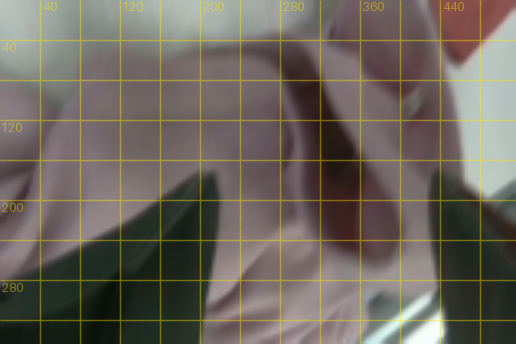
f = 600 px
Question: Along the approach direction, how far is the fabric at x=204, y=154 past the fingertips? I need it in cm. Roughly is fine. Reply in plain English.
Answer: Estimated 7 cm.

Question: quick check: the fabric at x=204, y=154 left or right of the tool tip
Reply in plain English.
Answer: That's left.

